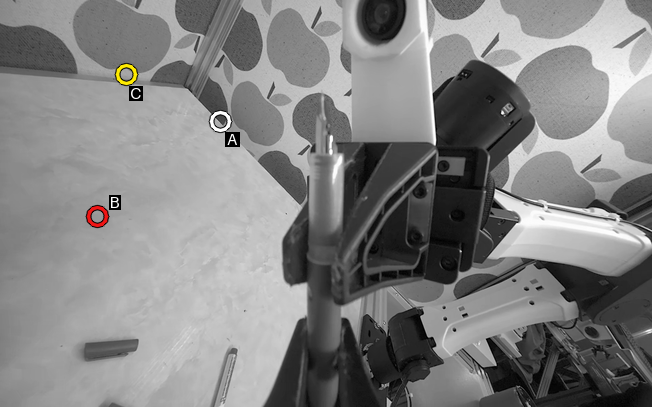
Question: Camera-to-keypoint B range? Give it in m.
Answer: 0.301

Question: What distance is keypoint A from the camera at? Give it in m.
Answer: 0.724

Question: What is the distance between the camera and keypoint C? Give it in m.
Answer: 0.523

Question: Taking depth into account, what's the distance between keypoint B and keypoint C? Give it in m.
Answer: 0.395

